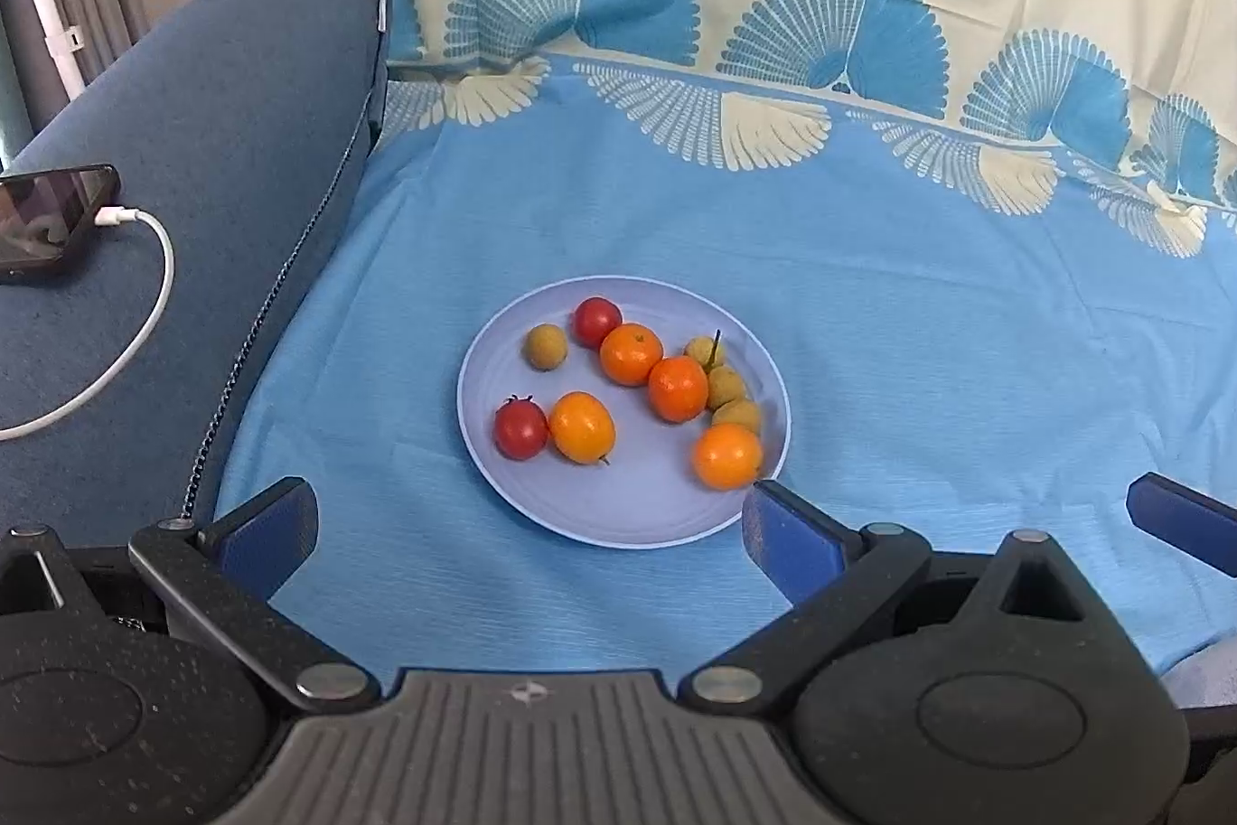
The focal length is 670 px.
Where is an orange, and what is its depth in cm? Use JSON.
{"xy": [631, 350], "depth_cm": 39.5}
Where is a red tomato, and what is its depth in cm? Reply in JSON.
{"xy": [520, 427], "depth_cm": 36.2}
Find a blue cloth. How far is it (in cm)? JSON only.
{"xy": [982, 370], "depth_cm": 42.0}
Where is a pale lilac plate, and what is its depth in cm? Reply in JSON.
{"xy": [641, 501], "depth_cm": 35.5}
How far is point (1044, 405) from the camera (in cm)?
39.5
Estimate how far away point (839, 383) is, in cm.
41.6
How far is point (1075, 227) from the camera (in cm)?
53.0
